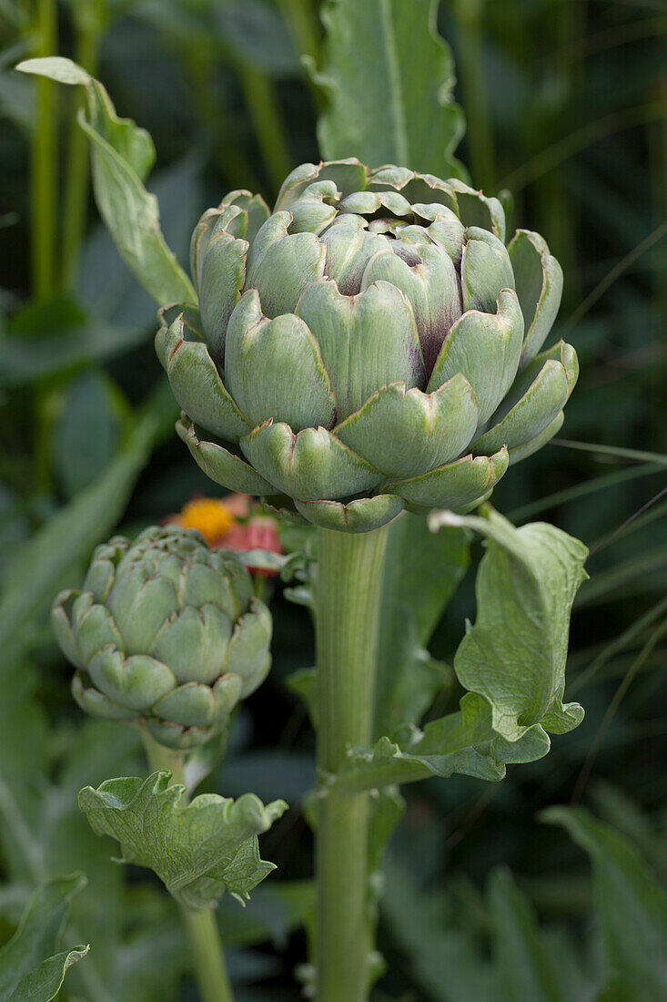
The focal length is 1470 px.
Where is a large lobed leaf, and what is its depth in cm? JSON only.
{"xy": [495, 664], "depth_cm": 36.4}
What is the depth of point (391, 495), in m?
0.35
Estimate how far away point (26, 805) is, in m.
0.56
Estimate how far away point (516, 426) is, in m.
0.36
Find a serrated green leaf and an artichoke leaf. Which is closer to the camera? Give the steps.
Serrated green leaf: pixel (122, 184), depth ≈ 42.7 cm
Artichoke leaf: pixel (440, 751), depth ≈ 38.8 cm
Comparison: 38.8 < 42.7
Answer: artichoke leaf
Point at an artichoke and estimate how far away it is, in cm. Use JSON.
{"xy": [367, 346], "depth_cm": 34.0}
